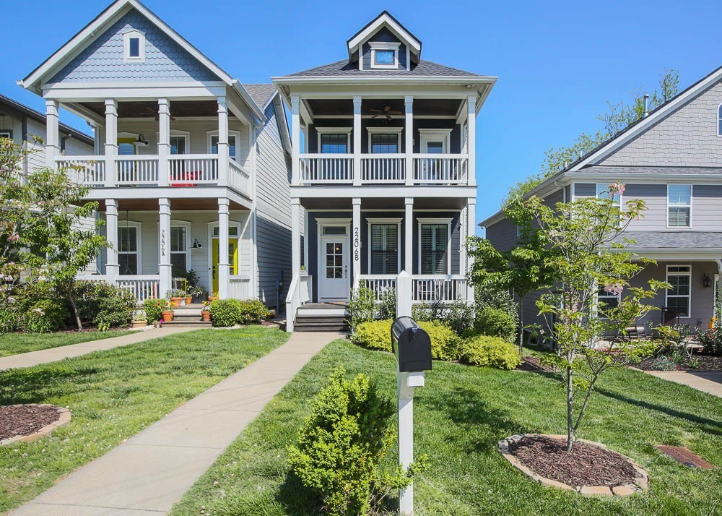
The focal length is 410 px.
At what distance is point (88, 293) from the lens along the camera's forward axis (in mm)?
12000

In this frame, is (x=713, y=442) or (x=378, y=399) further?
(x=713, y=442)

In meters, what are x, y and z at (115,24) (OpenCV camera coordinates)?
(-8.01, -7.63, 13.30)

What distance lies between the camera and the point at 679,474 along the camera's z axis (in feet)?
13.0

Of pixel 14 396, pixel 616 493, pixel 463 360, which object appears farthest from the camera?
pixel 463 360

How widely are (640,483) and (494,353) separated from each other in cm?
498

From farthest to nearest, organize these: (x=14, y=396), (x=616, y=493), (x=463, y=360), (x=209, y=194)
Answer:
1. (x=209, y=194)
2. (x=463, y=360)
3. (x=14, y=396)
4. (x=616, y=493)

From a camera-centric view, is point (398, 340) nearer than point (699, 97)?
Yes

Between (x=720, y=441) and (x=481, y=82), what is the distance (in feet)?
32.8

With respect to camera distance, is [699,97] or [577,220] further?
[699,97]

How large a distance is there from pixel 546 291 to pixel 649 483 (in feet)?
34.1

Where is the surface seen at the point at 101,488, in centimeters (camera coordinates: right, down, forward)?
(-213, 188, 333)

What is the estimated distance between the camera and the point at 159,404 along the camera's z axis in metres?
5.32

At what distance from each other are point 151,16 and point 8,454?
1355cm

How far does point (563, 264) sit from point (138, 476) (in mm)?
4416

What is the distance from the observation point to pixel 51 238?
213 inches

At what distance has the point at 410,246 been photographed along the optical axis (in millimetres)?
11734

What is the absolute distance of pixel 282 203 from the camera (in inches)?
784

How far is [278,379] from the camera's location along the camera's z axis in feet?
21.6

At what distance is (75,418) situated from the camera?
475cm

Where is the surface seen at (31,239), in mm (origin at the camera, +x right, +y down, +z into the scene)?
(-4228, -236, 5219)

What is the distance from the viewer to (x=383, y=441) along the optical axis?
117 inches

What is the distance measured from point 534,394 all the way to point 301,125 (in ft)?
38.3
